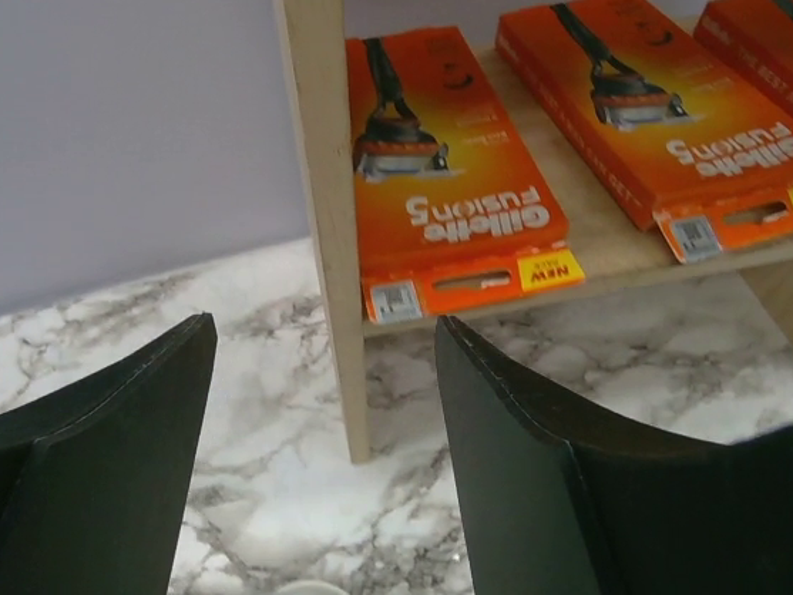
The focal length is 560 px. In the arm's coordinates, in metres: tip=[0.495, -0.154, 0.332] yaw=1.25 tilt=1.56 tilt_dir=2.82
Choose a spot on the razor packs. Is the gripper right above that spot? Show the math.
Razor packs: pixel (459, 197)
Where the gripper would land: (358, 565)
Error right in the picture ≈ 0.057 m
Error up in the picture ≈ 0.113 m
Picture right, in the arm's axes = (cos(yaw), sin(yaw)) = (cos(1.25), sin(1.25)) = (0.315, 0.949)
Picture up, in the arm's axes = (-sin(yaw), cos(yaw)) = (-0.949, 0.315)
Move = error right × picture right + error up × picture up = 0.057 × (0.315, 0.949) + 0.113 × (-0.949, 0.315) = (-0.089, 0.090) m
New position = tip + move = (0.495, -0.154) + (-0.089, 0.090) = (0.406, -0.064) m
Distance to move = √((-0.089)² + 0.090²) = 0.127 m
Lined up (within 0.02 m)? 0.127 ≥ 0.02, so no
